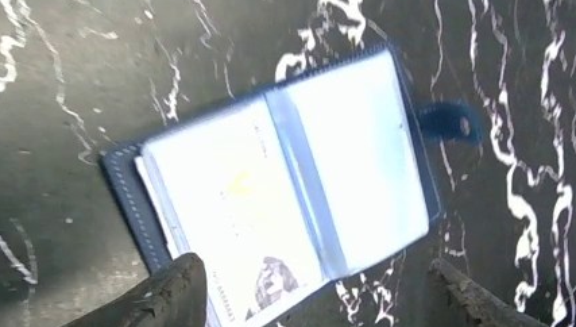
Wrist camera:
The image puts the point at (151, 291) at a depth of 4.5 in.
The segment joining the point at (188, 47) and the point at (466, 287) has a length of 7.0 in.
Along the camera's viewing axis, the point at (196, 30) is 10.0 in out.
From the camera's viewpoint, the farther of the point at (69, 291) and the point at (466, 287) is the point at (69, 291).
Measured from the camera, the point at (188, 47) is 10.0 in away.
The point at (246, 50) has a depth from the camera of 10.5 in.
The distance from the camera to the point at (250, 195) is 10.2 in.
